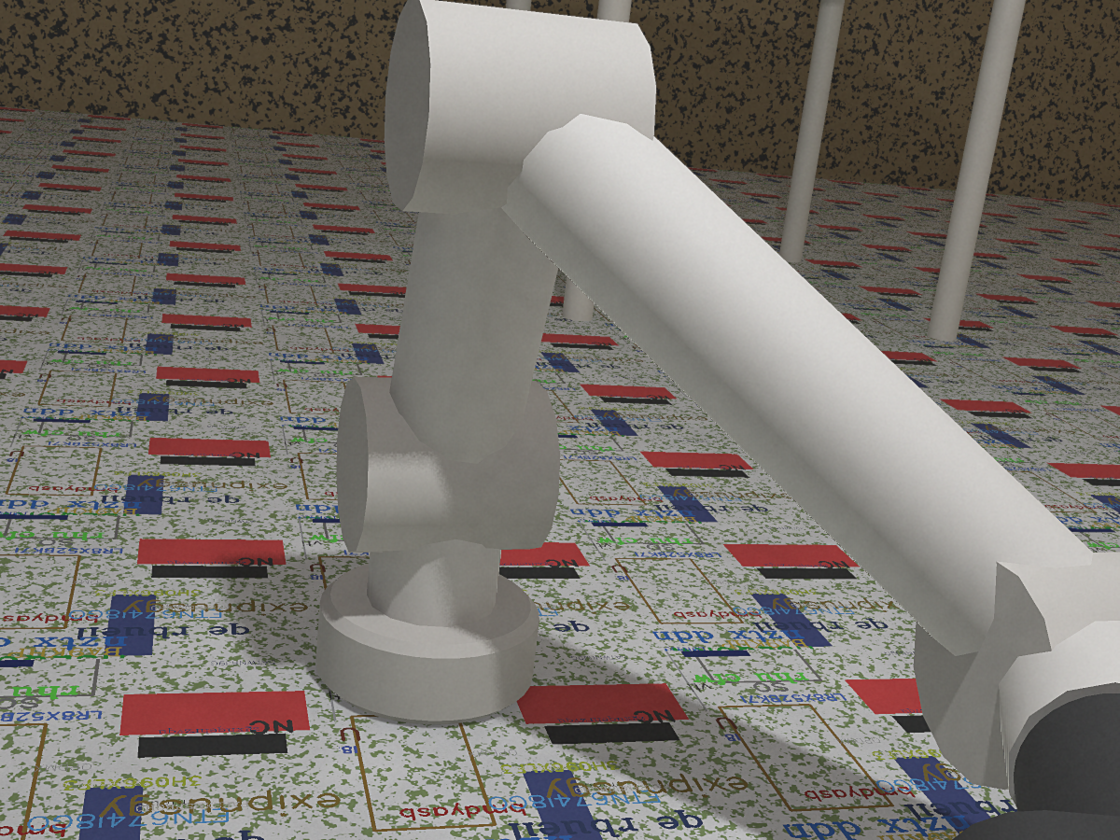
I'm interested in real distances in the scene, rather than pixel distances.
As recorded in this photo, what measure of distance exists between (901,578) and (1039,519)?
0.04m

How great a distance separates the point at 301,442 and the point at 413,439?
34.3cm

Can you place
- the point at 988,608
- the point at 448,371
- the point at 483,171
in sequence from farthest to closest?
the point at 448,371, the point at 483,171, the point at 988,608

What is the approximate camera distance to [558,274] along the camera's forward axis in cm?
144.3

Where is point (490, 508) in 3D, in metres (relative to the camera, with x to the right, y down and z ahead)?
(-0.027, 0.034, 0.520)

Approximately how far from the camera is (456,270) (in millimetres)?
466

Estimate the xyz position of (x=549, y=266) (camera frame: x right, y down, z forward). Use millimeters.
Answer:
(-4, -54, 476)

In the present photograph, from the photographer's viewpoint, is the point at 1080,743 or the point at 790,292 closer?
the point at 1080,743

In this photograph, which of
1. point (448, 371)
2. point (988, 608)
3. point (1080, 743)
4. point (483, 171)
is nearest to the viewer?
point (1080, 743)

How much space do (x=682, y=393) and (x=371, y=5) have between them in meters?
1.59

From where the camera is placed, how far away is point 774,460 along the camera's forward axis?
423mm

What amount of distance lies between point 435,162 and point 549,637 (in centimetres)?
26.6

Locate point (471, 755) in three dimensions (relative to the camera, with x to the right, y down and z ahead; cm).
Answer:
(-3.3, 12.7, 51.5)

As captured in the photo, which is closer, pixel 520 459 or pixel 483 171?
pixel 483 171

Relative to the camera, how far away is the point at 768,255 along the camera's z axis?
16.89 inches

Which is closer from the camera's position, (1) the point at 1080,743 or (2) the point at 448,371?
(1) the point at 1080,743

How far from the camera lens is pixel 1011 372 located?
1.24 m

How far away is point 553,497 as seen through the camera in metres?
0.53

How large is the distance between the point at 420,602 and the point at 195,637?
0.11 meters

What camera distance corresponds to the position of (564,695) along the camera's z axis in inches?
22.35

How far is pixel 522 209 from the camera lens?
44.1 cm

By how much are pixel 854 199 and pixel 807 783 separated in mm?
2030

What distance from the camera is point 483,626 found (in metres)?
0.54
